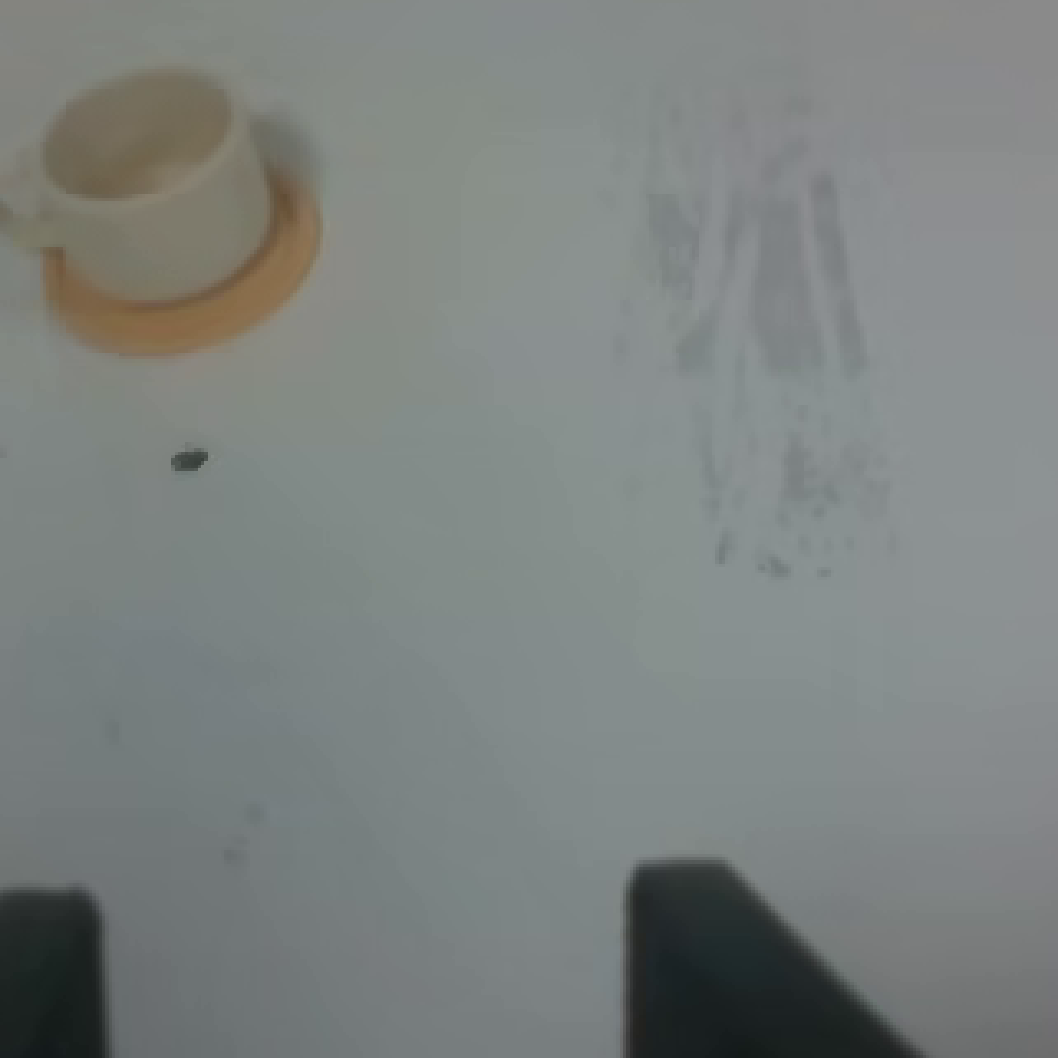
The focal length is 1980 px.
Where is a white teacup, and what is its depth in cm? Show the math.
Location: (149, 186)
Edges: (62, 109), (233, 272)
Size in the image = √((233 − 62)² + (272 − 109)²) = 236 px
True size ≈ 6.2 cm
Distance from the camera = focal length × true size / size in the image = 1980 × 6.2 / 236 = 52.0 cm
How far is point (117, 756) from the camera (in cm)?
42.7
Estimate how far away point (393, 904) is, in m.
0.39
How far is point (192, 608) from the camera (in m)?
0.45
